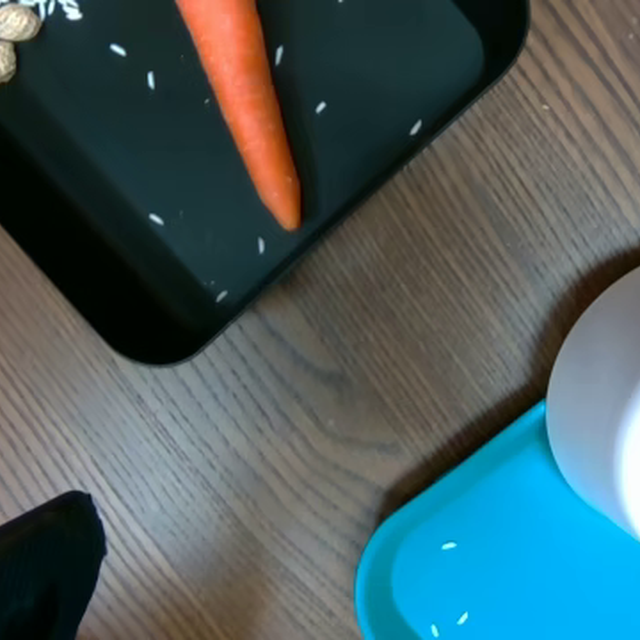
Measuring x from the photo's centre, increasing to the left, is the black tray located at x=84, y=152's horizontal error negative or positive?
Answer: positive
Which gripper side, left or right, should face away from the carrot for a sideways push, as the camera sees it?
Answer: right
